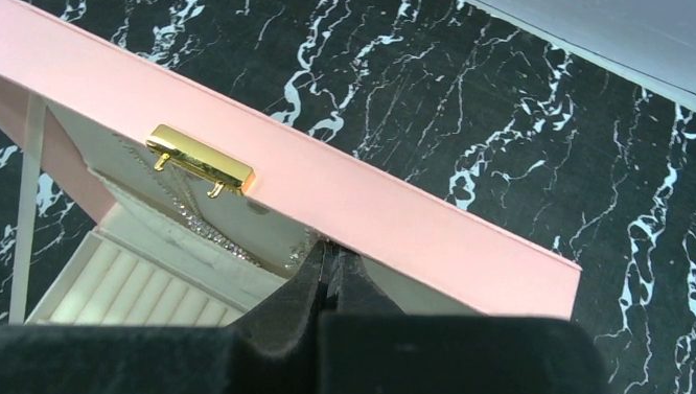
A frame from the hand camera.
Do you think the spot at (189, 388) or the spot at (112, 184) is closer to the camera?
The spot at (189, 388).
Is the spot at (649, 239) farther from the camera than the spot at (8, 84), or is it the other way around?
The spot at (649, 239).
what is distance of the spot at (401, 112) to the camera
(Unit: centimetres)
40.7 centimetres.
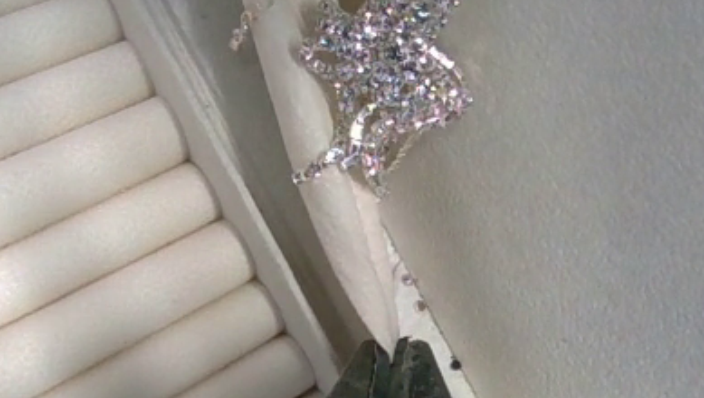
Do you think the spot at (359, 111) or the spot at (681, 255) is closer to the camera?
The spot at (681, 255).
Is the spot at (6, 170) farther from the camera than the spot at (435, 384), or is it the other way around?
The spot at (6, 170).
what is distance of the spot at (375, 259) to the camera
(Unit: centimetres)
14.5 centimetres.
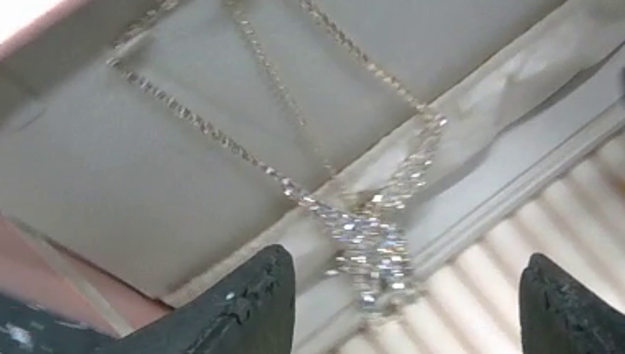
Do you think the spot at (207, 100) or the spot at (484, 218) is closer to the camera?
The spot at (207, 100).
Is the spot at (151, 176) farther from the camera than the spot at (576, 49), or is it the other way around?
The spot at (576, 49).
what is distance of the spot at (510, 330) to the camera
(Unit: centimetres)
24.8 centimetres.
